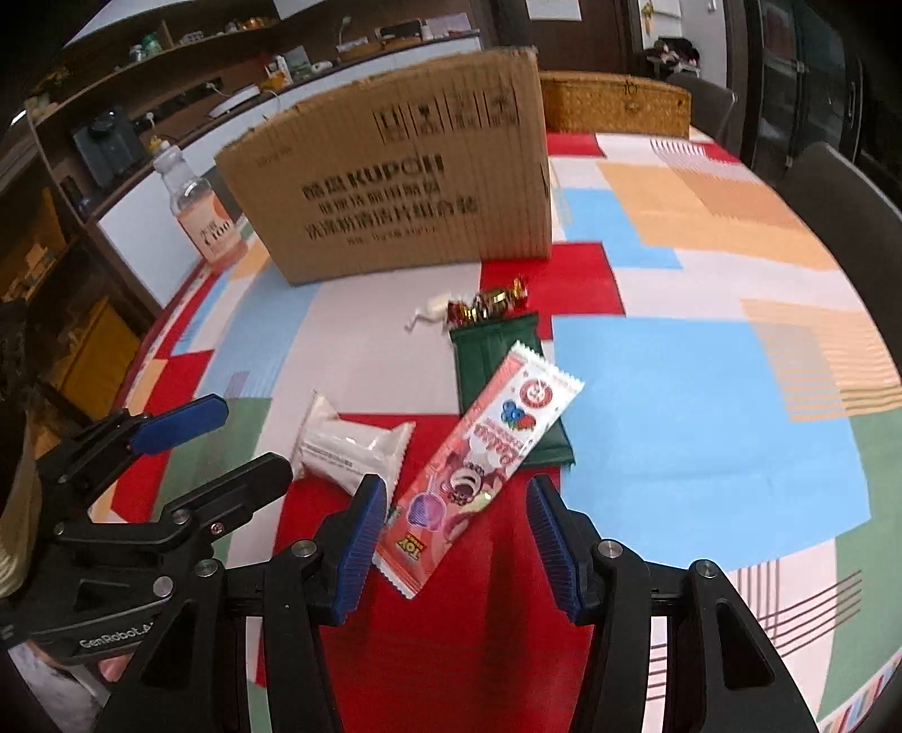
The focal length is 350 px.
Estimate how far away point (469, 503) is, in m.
0.143
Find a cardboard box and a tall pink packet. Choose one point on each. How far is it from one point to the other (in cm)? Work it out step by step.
Cardboard box: at (424, 164), depth ≈ 18.1 cm
Tall pink packet: at (527, 393), depth ≈ 15.4 cm
Gap in the image plane ≈ 14.9 cm
Depth gap = 18.1 - 15.4 = 2.7 cm
Straight-line distance = √(gap in the image plane² + depth gap²) = √(14.9² + 2.7²) = 15.1 cm
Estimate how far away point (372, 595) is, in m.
0.142
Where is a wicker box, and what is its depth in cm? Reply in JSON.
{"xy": [580, 102], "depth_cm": 35.8}
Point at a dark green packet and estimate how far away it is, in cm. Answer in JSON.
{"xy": [483, 344], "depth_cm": 19.4}
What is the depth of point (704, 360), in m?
0.170
